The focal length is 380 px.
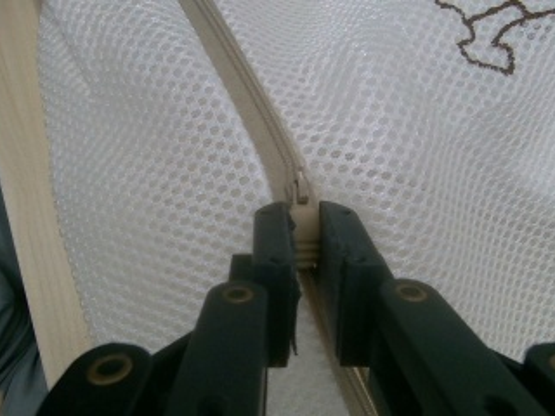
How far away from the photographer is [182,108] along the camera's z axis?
105mm

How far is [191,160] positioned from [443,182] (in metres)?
0.08

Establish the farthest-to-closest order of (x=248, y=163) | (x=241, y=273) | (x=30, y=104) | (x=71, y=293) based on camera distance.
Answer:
(x=30, y=104) > (x=71, y=293) > (x=248, y=163) > (x=241, y=273)

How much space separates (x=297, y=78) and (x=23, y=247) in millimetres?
147

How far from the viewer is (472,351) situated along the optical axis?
0.06m

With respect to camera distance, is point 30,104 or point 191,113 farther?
point 30,104

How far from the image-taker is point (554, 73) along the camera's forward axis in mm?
154

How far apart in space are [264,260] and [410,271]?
0.184 ft

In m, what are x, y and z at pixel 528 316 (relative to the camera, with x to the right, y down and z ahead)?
(0.095, 0.041, 0.144)

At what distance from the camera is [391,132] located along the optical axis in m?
0.12

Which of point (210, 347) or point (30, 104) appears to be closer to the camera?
point (210, 347)

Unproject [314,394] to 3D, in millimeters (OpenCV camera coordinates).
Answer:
(10, 48, 97)

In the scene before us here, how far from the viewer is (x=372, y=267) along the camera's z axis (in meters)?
0.07

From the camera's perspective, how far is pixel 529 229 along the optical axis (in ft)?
0.49

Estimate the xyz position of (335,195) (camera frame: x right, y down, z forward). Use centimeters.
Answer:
(1.6, -0.4, 10.8)

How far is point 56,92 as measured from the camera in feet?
0.42

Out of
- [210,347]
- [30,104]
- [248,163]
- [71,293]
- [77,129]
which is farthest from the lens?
[30,104]

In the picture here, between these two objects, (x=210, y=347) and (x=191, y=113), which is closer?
(x=210, y=347)

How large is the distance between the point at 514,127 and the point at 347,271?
11.2cm

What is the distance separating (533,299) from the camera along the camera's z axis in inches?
5.77

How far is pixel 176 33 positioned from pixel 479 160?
11.3 centimetres

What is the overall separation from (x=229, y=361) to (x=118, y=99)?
3.57 inches

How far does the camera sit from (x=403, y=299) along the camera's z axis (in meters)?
0.07
